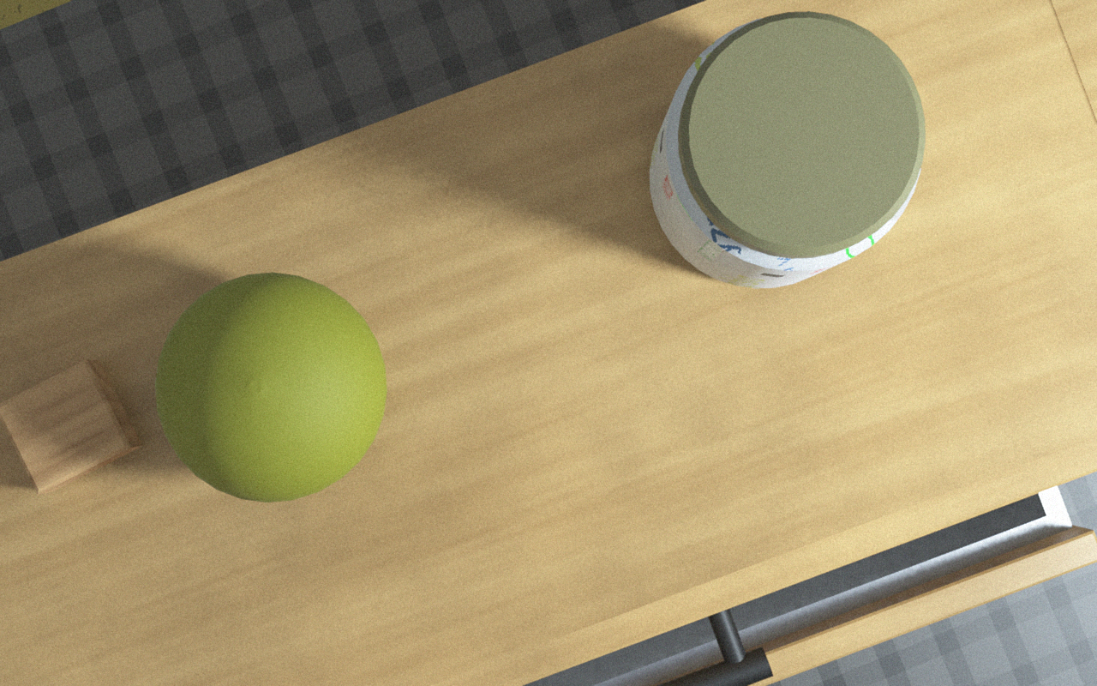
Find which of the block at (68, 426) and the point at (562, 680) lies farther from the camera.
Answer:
the point at (562, 680)
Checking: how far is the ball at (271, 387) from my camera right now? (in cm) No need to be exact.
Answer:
57 centimeters
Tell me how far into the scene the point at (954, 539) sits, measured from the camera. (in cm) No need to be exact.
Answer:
86 centimeters
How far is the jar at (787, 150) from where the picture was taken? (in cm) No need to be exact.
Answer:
52 centimeters
